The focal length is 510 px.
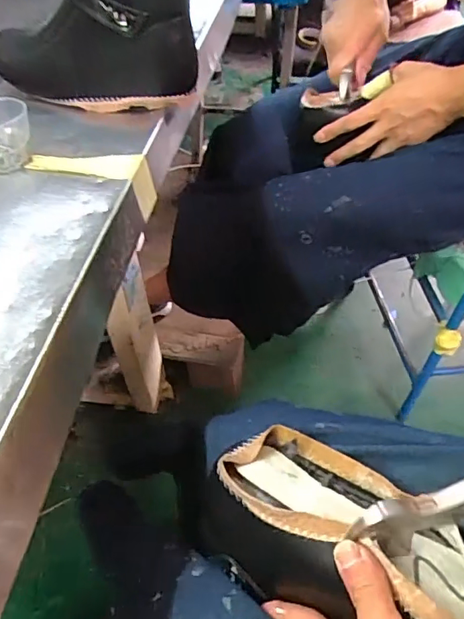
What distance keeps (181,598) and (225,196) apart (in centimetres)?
56.3

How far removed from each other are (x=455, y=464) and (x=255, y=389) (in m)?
0.701

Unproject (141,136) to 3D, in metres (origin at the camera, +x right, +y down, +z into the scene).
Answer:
(-0.102, -0.194, 0.564)

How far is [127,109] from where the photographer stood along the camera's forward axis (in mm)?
554

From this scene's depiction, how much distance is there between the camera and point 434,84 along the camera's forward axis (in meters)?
0.595

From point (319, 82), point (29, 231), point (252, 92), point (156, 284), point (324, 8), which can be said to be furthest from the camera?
point (252, 92)

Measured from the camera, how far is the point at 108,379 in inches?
38.63

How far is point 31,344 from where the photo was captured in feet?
1.133

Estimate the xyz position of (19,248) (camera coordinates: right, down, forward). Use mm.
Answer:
(-173, -50, 410)

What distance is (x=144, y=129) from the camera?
558mm

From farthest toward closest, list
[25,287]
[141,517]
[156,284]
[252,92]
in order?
[252,92]
[156,284]
[141,517]
[25,287]

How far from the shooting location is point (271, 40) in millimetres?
2181

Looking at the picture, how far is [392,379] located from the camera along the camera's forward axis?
1106mm

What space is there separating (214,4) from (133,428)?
93.1cm

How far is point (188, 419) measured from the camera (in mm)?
1037

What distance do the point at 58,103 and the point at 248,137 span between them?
0.912 ft

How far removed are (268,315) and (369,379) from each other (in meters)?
0.348

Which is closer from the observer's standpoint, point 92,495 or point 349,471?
point 349,471

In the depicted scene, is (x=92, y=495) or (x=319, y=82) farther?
(x=319, y=82)

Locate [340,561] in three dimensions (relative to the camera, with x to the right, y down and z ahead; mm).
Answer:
(67, 156, 314)

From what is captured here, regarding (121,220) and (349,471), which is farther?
(121,220)

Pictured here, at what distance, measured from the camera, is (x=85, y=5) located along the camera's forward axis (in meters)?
0.493

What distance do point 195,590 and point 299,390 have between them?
2.397 ft
